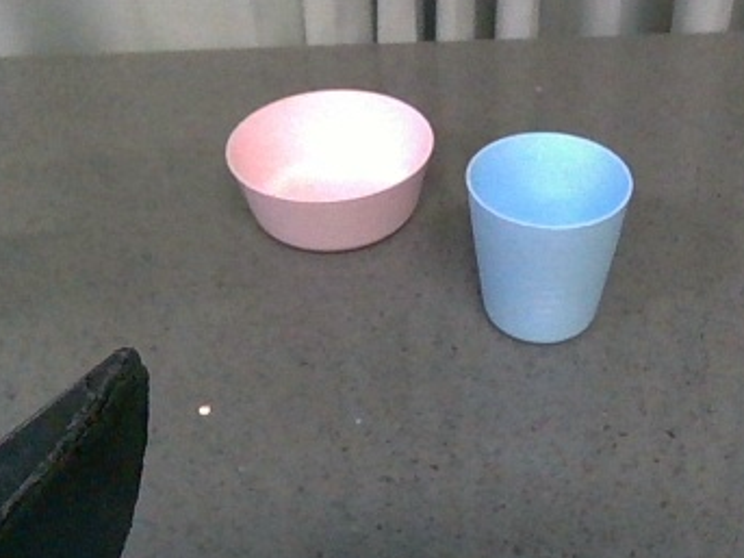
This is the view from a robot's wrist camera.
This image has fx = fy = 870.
Looking down the gripper's axis, the fingertips are behind the cup near (x=547, y=192) by 30.7 cm.
Relative to the gripper, the cup near (x=547, y=192) is on the right.
